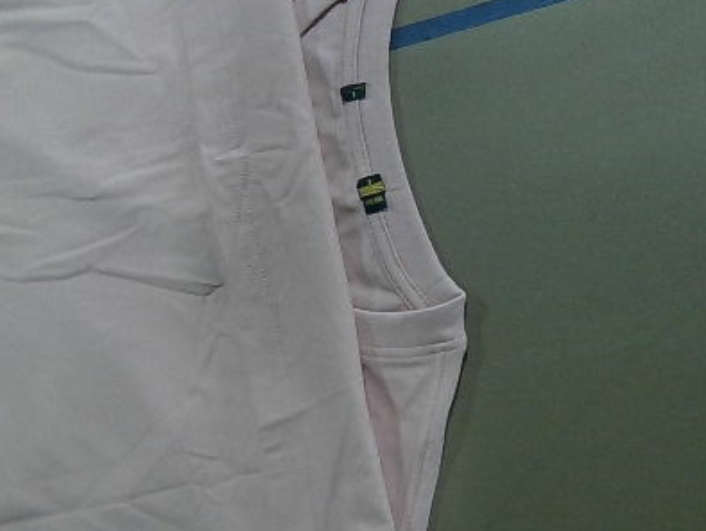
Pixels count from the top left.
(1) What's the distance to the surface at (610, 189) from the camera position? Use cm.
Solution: About 34.8 cm
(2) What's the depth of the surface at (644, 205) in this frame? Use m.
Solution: About 0.343 m
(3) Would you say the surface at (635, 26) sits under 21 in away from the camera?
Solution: Yes
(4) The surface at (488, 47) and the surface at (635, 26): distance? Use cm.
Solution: About 6.5 cm
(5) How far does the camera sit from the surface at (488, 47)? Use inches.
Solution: About 14.7 in
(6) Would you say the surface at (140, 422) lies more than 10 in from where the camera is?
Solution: Yes
